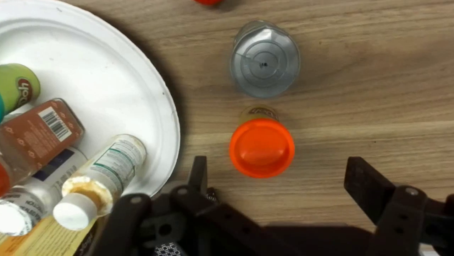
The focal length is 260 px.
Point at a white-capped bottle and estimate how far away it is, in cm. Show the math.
Pixel: (97, 184)
Edge pixels: (59, 223), (142, 144)
Size in pixels = √((142 − 59)² + (223 − 144)²) = 115 px
Real size ≈ 9.7 cm
Distance from the camera = focal length × real size ÷ size in pixels = 260 × 9.7 ÷ 115 = 21.9 cm
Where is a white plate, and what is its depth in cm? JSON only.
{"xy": [93, 69], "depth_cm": 23.8}
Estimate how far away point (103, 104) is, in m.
0.253
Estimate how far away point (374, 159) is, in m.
0.262
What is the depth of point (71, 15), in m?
0.200
